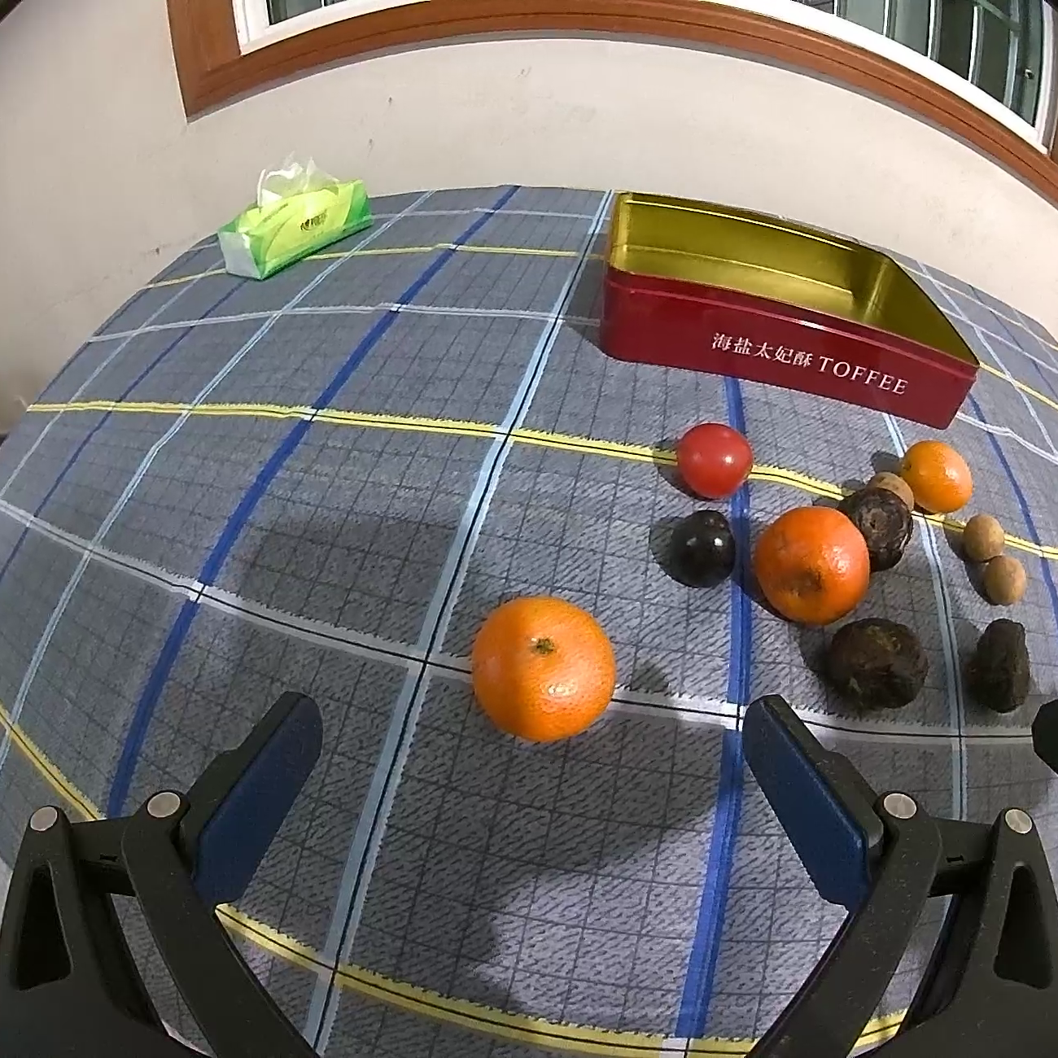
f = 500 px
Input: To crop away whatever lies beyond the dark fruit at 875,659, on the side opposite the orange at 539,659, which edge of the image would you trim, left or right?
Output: Right
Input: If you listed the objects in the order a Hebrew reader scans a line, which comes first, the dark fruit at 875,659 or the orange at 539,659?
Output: The dark fruit
